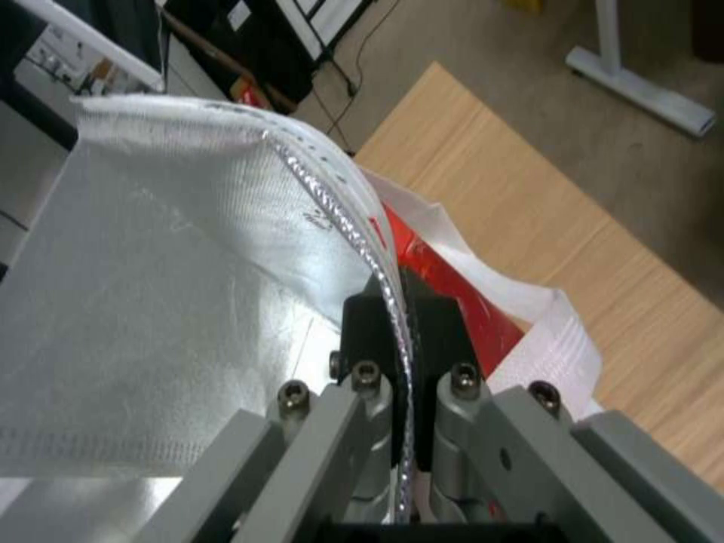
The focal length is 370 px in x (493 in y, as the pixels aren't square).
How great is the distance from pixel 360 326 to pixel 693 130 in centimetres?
127.1

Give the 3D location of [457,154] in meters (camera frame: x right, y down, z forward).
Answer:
(0.127, -0.119, 0.485)

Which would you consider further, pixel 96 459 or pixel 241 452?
pixel 96 459

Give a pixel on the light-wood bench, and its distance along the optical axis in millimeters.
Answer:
[529, 227], 384 millimeters

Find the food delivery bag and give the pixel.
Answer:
(189,249)

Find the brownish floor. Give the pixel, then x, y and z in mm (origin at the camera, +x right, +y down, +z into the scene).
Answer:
(513, 68), at (629, -641, 1507)

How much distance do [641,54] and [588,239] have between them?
1.178 meters

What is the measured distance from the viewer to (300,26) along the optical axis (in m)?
2.400

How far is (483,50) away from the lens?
1.650 metres

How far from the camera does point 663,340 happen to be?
28.0cm

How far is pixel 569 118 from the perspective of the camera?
1256mm

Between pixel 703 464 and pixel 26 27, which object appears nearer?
pixel 703 464

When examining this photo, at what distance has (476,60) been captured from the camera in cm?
165.4

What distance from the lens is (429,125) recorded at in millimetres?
542

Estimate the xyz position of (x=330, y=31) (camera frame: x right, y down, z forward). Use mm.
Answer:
(-211, -1243, 2486)

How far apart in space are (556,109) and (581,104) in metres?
0.082

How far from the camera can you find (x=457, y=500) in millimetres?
95

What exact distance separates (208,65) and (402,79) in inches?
49.28

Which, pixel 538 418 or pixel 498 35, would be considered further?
pixel 498 35

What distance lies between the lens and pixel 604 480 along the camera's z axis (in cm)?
6.2
